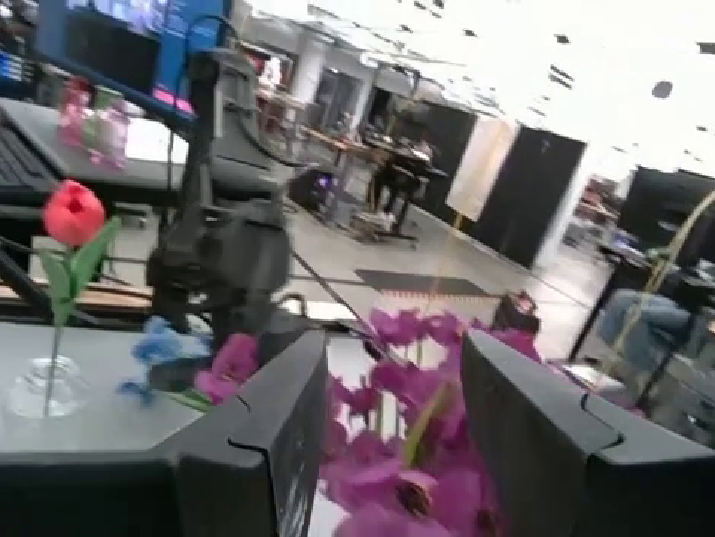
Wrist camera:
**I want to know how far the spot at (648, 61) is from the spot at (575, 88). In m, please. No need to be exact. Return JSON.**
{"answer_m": 0.63}

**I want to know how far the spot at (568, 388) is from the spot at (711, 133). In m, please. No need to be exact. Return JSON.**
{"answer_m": 5.18}

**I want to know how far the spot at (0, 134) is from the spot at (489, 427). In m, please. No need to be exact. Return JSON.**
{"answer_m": 1.35}

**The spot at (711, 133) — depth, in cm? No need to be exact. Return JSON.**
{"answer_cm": 414}

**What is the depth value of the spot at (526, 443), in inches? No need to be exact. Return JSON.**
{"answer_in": 3}

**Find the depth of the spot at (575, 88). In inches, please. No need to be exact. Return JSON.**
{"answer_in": 186}

